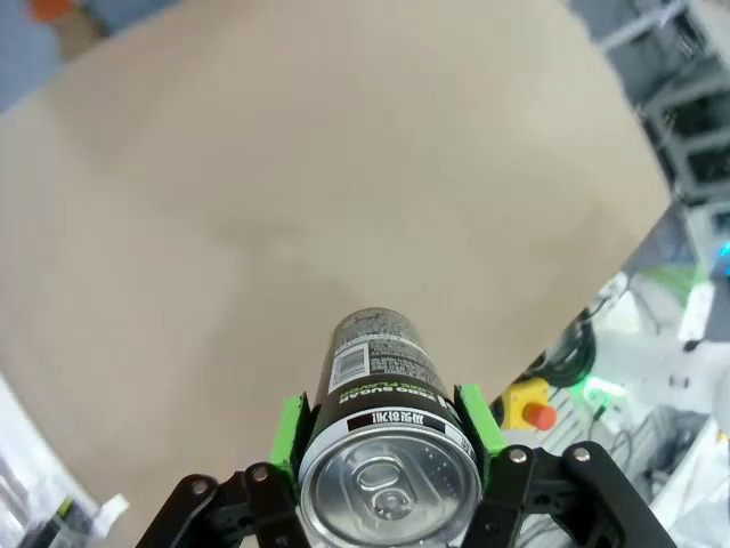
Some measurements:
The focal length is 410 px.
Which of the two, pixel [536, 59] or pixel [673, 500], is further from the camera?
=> pixel [673, 500]
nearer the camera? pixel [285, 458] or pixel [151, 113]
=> pixel [285, 458]
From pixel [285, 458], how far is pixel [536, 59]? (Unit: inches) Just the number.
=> 23.4
